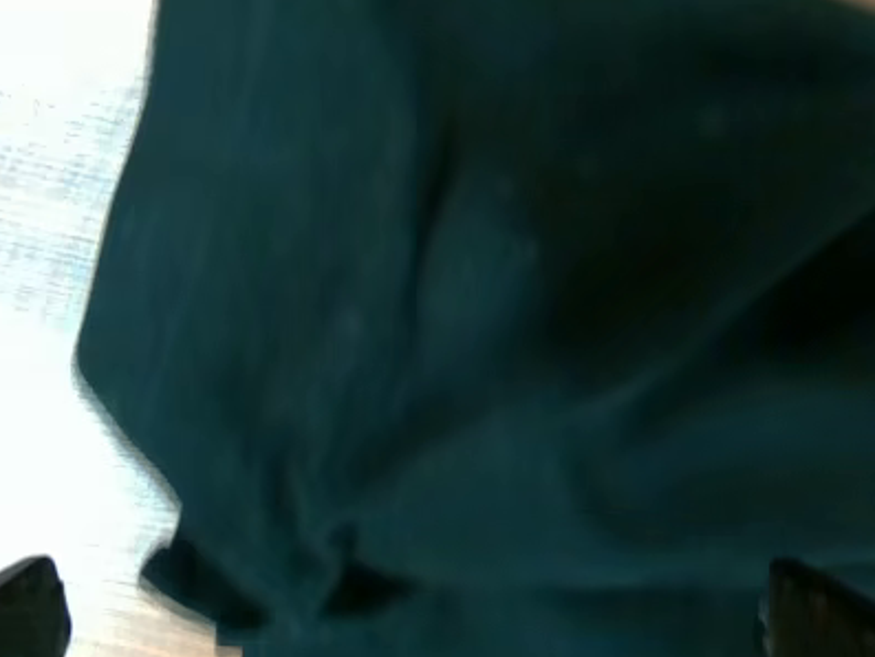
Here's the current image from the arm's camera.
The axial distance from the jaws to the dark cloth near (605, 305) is 66 mm.
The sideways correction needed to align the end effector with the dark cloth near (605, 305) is 39 mm right.
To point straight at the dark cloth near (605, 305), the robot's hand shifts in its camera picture up.
